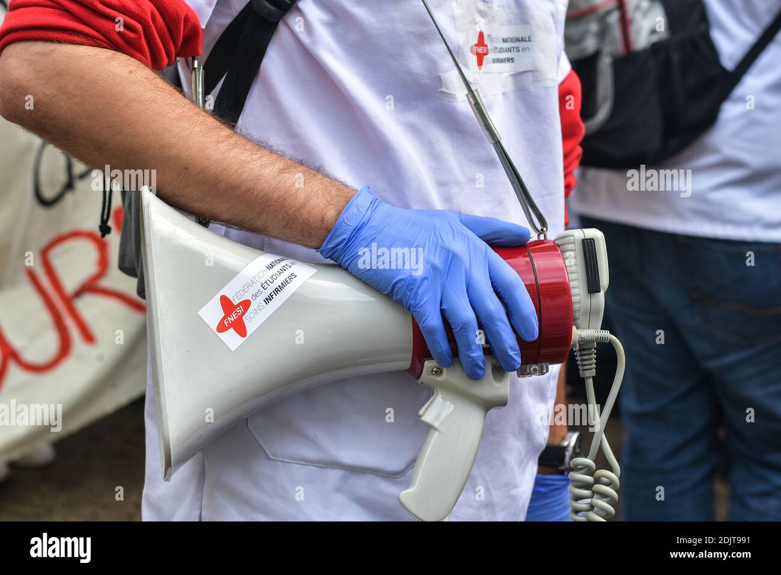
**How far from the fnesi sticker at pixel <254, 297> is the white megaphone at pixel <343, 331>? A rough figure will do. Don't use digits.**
seven centimetres

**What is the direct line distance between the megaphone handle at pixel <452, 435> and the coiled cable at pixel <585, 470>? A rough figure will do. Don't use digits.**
sixteen centimetres

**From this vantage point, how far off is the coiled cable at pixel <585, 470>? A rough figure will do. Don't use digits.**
ninety-nine centimetres

